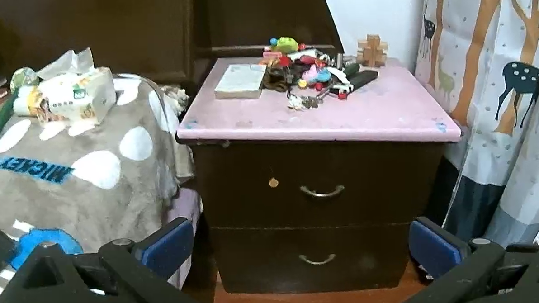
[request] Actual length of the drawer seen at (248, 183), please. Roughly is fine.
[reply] Approx. 43 cm
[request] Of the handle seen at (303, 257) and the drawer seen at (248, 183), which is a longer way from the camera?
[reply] The handle
